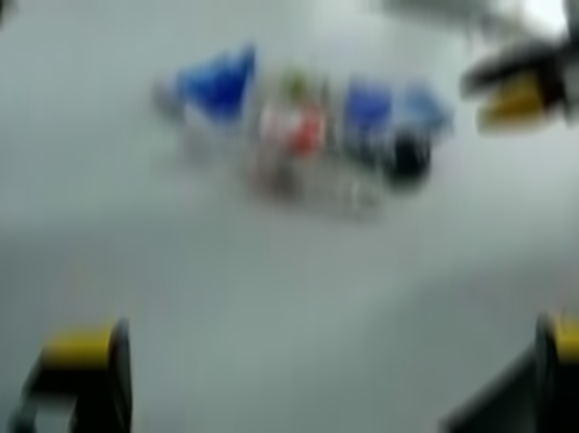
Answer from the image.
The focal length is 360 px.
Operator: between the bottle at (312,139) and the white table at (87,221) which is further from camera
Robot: Probably the bottle.
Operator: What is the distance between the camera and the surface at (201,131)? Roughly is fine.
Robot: It's 29 centimetres away.
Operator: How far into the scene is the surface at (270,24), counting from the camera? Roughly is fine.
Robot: It's roughly 65 centimetres from the lens.
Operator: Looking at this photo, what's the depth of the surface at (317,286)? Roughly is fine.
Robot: Approximately 23 centimetres.
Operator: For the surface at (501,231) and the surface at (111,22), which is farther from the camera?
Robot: I'd go with the surface at (111,22).
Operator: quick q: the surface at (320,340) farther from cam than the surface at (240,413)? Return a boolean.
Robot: True
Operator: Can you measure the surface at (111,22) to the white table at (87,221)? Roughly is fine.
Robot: About 50 centimetres apart.
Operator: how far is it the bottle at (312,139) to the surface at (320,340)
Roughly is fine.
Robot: 15 centimetres or so.
